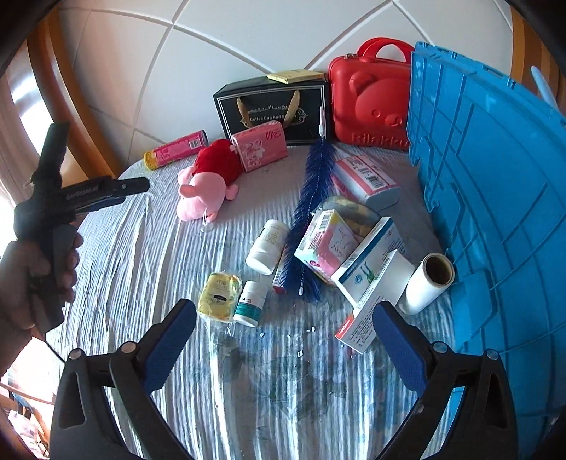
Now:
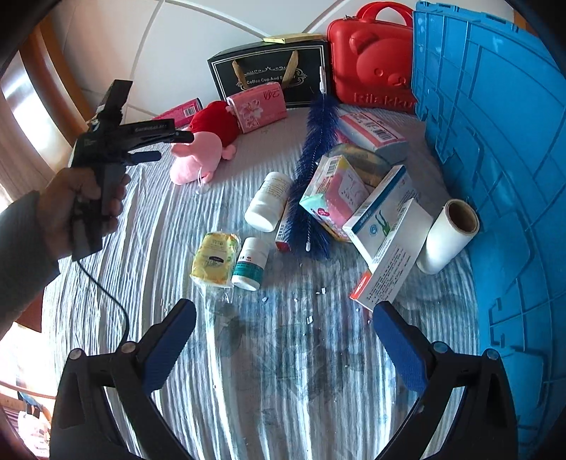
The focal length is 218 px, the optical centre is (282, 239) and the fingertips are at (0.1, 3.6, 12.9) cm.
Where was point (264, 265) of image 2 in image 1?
[262, 305]
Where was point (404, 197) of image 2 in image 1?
[389, 247]
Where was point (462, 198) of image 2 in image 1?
[442, 249]
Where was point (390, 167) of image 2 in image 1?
[378, 218]
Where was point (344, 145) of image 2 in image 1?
[337, 196]
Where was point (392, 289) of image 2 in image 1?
[372, 330]
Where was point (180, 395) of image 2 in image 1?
[185, 412]
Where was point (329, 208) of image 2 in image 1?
[320, 261]
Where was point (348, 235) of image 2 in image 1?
[336, 284]
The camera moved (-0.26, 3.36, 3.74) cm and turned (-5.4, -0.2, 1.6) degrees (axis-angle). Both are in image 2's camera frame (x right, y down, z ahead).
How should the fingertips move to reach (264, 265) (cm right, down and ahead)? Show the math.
Same point in image 1: (262, 305)
Lens distortion: too large to triangulate
Estimated depth ≈ 26.2 cm
Right of the camera = (x − centre x) × depth / focal length = (264 − 282) × 26.2 / 218 = -2.2 cm
Down from the camera = (y − centre y) × depth / focal length = (265 − 239) × 26.2 / 218 = 3.1 cm
Offset = (right, down, depth) − fingertips = (-2.2, 3.1, 26.2) − (0.1, 3.6, 12.9) = (-2.3, -0.5, 13.3) cm
Between the fingers? no
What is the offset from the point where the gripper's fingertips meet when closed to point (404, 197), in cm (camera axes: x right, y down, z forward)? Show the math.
Same point in image 1: (389, 247)
Lens distortion: too large to triangulate
Estimated depth ≈ 23.9 cm
Right of the camera ≈ 15.2 cm
Down from the camera ≈ -5.3 cm
Offset = (right, down, depth) − fingertips = (15.2, -5.3, 23.9) − (0.1, 3.6, 12.9) = (15.1, -8.9, 11.0) cm
Between the fingers? no
